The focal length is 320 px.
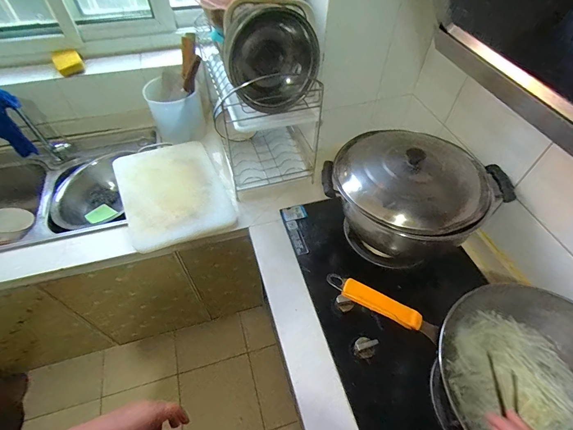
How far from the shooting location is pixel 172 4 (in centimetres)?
103.9

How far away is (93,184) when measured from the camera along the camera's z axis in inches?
41.31

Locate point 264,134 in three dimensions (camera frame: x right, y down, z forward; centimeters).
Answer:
(-7.1, -26.2, 102.8)

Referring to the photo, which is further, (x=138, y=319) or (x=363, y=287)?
(x=138, y=319)

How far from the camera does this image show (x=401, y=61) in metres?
0.822

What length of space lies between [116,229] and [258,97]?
0.517m

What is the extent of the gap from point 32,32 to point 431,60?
1172mm

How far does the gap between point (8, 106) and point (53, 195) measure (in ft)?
0.947

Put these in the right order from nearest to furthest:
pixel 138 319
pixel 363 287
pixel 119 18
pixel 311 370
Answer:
pixel 363 287 → pixel 311 370 → pixel 119 18 → pixel 138 319

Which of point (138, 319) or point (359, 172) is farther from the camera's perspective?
point (138, 319)

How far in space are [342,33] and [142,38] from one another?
0.761 m

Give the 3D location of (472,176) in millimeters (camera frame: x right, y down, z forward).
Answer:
(386, -81, 656)

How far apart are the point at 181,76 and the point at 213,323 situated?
1001 mm

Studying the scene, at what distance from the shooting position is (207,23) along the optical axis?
0.953 m

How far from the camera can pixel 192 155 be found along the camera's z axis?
39.52 inches

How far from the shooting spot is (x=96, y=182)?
1.051m

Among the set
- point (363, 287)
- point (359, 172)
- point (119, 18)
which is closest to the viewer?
point (363, 287)

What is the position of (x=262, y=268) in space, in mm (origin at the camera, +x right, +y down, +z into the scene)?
(-58, 131, 774)

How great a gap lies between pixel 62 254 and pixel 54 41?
706 mm

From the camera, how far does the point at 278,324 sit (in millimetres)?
684

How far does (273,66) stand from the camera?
74.0cm

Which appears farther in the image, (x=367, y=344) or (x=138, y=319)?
(x=138, y=319)

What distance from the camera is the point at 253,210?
89.0cm
